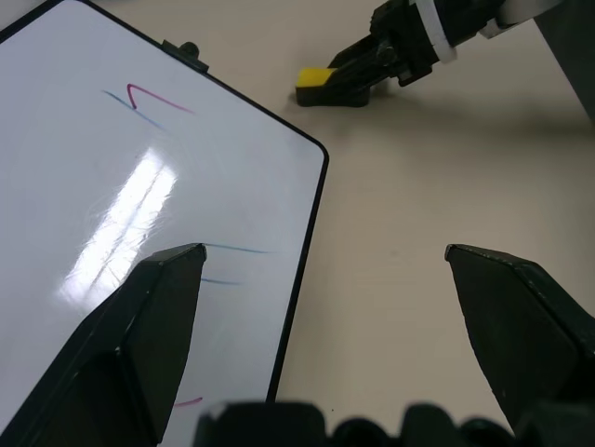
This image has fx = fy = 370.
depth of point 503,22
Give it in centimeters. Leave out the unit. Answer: 25.7
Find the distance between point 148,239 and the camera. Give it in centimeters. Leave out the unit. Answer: 17.5
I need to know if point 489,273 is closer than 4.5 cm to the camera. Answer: Nope
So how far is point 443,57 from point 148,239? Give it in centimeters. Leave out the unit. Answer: 24.0
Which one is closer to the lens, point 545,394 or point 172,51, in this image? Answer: point 545,394
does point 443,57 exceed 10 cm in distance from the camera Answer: Yep
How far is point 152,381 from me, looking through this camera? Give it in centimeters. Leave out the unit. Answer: 6.5
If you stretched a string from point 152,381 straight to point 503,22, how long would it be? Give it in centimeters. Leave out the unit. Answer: 31.0
